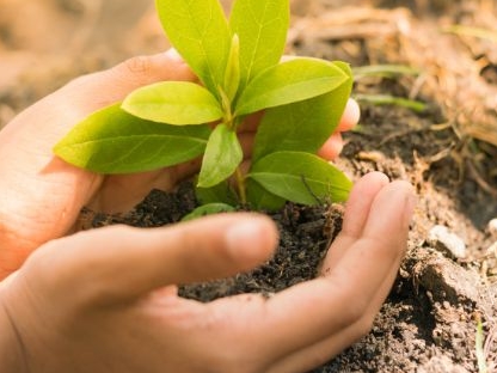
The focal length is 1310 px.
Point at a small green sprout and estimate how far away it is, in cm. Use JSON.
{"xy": [226, 101], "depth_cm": 44.7}
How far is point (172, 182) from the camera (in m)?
0.489
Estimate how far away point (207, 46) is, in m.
0.444
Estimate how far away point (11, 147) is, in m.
0.455
